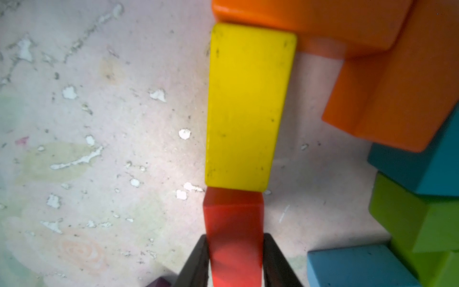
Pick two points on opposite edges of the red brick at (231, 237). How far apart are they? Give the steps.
Actual size ≈ 2.9 cm
Opposite edges: (206, 237), (263, 237)
Size in pixels = 263 - 206 = 57 px
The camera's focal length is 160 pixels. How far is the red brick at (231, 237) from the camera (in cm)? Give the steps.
Distance from the camera = focal length * actual size / size in pixels = 160 * 2.9 / 57 = 8.1 cm
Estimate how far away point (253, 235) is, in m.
0.08
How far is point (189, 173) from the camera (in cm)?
10.3
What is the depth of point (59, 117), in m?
0.09
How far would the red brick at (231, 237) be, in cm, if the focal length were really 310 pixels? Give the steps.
Distance from the camera = focal length * actual size / size in pixels = 310 * 2.9 / 57 = 15.8 cm
